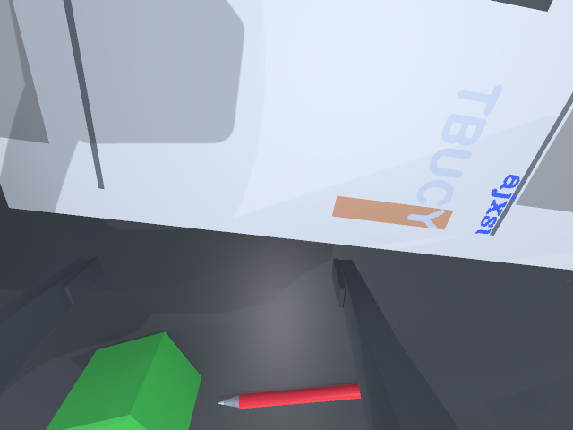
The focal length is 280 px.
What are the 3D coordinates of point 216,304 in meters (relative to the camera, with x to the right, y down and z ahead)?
(-0.035, 0.044, 0.138)

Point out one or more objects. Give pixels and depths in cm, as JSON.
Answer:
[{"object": "pen", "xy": [295, 396], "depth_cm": 16.9}, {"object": "cube", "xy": [132, 389], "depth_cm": 12.1}, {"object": "book", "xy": [299, 119], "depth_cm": 8.2}]

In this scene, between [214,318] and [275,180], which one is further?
[214,318]

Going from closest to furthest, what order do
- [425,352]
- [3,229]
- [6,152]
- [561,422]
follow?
[6,152] → [3,229] → [425,352] → [561,422]

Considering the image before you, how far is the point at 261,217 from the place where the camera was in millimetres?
97

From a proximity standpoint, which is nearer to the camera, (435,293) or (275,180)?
(275,180)

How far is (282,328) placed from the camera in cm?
14.8

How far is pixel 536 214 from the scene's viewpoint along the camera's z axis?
0.10 metres

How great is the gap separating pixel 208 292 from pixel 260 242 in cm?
3.9

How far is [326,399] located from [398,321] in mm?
69

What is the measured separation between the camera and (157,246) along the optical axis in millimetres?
121

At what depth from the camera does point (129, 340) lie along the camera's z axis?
15.0cm

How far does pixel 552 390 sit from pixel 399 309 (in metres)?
0.41

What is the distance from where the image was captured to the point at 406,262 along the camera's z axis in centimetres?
12.8

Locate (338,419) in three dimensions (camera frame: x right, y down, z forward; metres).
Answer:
(0.037, 0.143, 0.194)

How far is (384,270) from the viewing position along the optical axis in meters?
0.13

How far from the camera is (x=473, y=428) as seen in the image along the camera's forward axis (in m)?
0.38

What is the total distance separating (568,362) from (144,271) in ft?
0.81
